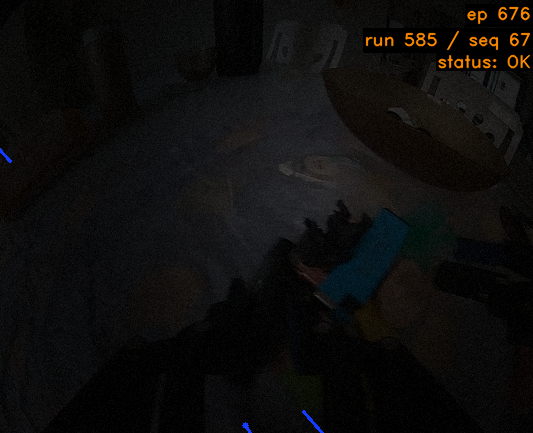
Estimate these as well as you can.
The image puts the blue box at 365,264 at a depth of 10.4 cm.
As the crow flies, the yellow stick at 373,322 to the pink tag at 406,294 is 2.7 cm.
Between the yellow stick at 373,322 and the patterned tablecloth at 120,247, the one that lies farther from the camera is the patterned tablecloth.
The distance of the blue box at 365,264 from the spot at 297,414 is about 8.7 cm.
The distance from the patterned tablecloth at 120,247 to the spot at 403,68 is 500.8 cm.
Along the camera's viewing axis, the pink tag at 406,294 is 10.5 cm out.
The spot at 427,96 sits 25.7 cm from the camera.
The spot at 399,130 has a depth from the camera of 14.0 cm.
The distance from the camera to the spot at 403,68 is 299.1 cm.
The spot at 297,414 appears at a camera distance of 7.8 cm.
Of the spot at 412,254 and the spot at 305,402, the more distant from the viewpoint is the spot at 412,254.
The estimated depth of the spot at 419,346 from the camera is 9.7 cm.
